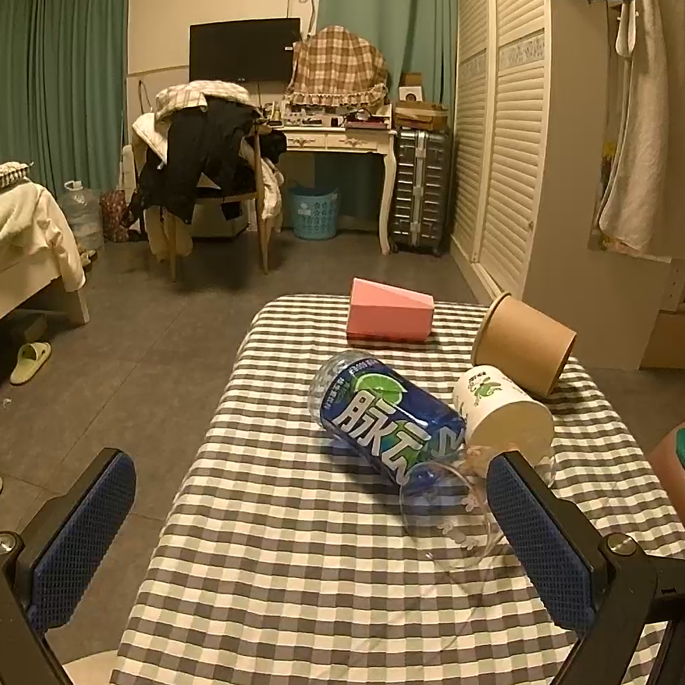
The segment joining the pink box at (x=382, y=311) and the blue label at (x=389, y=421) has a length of 207 mm.
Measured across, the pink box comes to 58 mm.
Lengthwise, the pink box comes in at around 95 mm.
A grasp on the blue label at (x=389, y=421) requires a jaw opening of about 61 mm.
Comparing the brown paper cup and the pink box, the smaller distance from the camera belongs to the brown paper cup.
